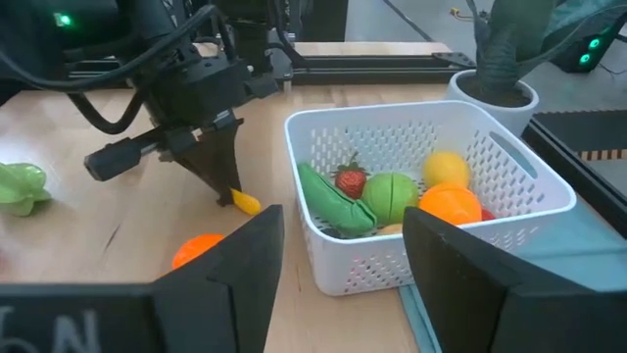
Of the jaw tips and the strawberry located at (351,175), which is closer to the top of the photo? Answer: The strawberry located at (351,175) is nearer the top of the photo than the jaw tips.
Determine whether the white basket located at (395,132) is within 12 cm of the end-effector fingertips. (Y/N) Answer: N
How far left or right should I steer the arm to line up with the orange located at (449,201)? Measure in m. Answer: That's 0.104 m right.
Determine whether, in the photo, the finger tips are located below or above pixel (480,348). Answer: In the photo, the finger tips are above pixel (480,348).
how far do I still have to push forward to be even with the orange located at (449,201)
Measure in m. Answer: 0.146 m forward.
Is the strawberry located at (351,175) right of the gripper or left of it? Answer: Right!
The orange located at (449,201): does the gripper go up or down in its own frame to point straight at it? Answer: Go down.
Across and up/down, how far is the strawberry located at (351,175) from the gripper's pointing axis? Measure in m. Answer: You'd move 0.026 m right and 0.054 m down.
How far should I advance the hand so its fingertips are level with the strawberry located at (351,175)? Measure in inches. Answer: 7.6 in more.
